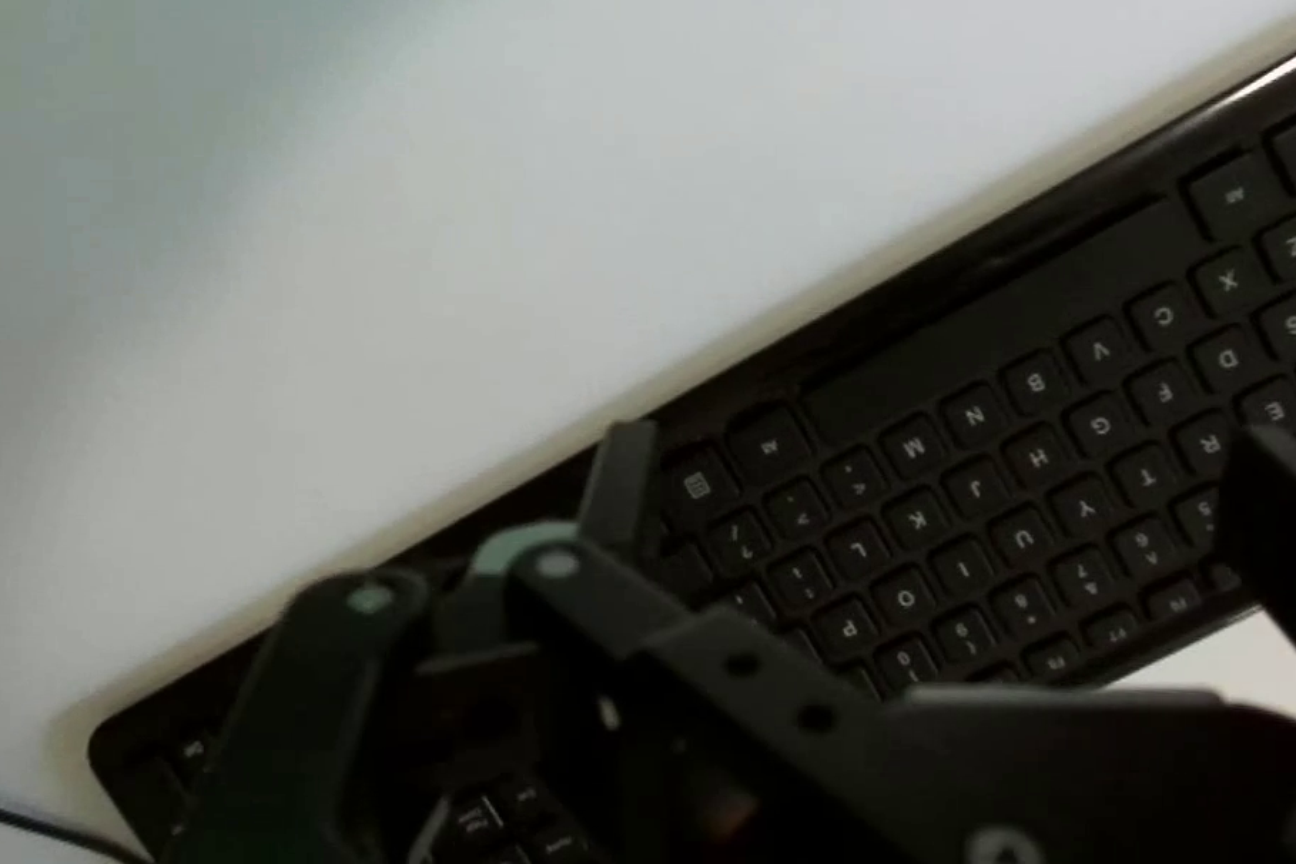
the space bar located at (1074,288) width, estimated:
0.7 inches
